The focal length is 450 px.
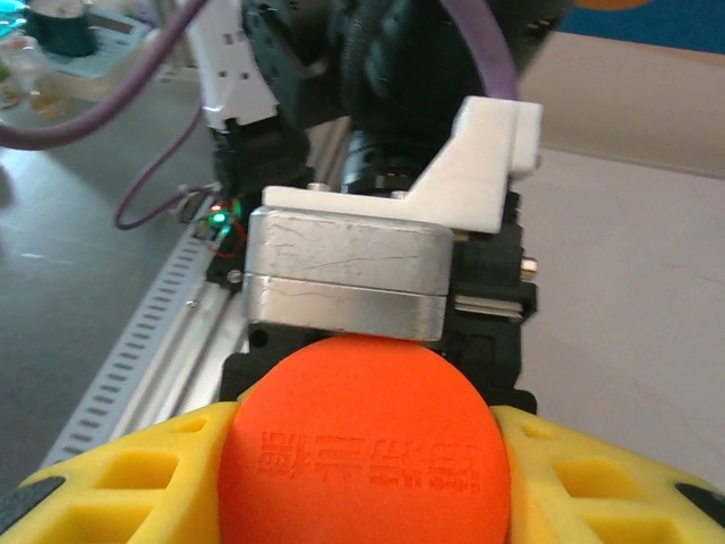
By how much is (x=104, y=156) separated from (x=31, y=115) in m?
0.152

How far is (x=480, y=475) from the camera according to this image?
0.236 ft

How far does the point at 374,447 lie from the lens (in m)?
0.074

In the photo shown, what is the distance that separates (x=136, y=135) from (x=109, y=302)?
272 millimetres

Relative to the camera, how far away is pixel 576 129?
0.680 m

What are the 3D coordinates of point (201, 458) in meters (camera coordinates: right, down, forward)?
(-0.025, 0.029, 0.069)

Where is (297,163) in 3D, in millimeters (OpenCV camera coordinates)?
(-61, -105, 432)

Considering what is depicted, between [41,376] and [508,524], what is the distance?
0.457 m

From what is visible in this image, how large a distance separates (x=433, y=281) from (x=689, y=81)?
0.716m

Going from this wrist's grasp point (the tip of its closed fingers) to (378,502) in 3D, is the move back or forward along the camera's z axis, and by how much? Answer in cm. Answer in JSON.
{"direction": "back", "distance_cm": 2.3}

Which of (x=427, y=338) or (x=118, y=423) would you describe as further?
(x=118, y=423)

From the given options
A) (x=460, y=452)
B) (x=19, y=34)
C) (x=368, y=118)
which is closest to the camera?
(x=460, y=452)

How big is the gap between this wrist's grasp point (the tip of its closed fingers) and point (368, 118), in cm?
13.2

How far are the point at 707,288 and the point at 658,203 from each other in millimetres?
135

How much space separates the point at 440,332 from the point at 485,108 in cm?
4.7

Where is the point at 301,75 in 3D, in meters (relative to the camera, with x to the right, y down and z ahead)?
(-0.026, -0.088, 0.198)

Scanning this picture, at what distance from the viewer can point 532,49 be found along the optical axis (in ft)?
0.465

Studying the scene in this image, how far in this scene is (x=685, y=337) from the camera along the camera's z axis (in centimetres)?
45.5

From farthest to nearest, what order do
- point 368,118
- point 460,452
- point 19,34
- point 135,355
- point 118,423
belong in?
point 19,34
point 135,355
point 118,423
point 368,118
point 460,452

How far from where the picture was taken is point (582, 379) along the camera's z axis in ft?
1.387

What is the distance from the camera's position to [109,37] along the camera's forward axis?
68.5 centimetres

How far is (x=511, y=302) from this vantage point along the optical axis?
14.8cm

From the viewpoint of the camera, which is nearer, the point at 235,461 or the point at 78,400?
the point at 235,461

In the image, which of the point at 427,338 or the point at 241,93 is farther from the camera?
the point at 241,93

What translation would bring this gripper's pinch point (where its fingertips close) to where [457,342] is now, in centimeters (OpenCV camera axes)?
(3.0, -1.1, 5.0)

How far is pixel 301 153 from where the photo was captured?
0.429 metres

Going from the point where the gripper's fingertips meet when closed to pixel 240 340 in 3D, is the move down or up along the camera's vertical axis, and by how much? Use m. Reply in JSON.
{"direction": "down", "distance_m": 0.033}
